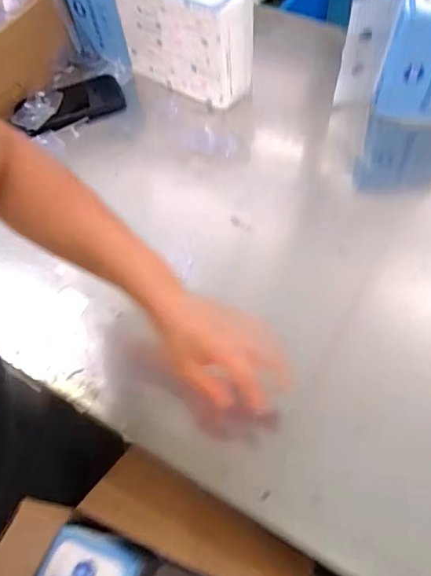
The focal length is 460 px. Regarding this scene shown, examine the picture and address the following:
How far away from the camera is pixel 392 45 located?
2.107 feet

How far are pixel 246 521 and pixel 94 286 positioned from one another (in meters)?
0.340

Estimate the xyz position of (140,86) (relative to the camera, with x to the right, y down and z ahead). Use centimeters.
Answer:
(-13.2, -35.3, 82.9)

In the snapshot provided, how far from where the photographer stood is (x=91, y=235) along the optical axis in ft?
1.301

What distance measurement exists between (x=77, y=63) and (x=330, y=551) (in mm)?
837

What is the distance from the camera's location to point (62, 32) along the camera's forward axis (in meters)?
0.810

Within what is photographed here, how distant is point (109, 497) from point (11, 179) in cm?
34.2

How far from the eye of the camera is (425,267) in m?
0.800

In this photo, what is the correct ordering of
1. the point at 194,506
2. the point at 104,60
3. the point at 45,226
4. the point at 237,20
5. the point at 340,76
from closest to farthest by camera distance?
the point at 45,226 → the point at 194,506 → the point at 237,20 → the point at 340,76 → the point at 104,60

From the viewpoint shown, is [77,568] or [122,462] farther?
[122,462]

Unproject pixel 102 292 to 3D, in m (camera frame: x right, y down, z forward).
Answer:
(-0.146, 0.008, 0.598)

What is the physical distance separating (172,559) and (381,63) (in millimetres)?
699

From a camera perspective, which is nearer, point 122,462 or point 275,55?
point 122,462

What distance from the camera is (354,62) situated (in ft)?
2.263

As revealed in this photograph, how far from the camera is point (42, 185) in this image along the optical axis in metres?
0.375

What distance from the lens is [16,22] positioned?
0.842m

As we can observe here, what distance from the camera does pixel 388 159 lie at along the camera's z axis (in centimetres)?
76.7

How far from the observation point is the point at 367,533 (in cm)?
42.7

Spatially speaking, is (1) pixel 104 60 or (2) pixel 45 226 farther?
(1) pixel 104 60

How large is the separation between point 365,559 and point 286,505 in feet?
0.276

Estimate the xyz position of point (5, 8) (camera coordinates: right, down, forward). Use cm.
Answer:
(-37.8, -50.0, 85.9)

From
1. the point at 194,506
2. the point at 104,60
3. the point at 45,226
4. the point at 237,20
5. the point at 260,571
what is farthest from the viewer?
the point at 104,60

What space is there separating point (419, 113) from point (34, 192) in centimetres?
59.2
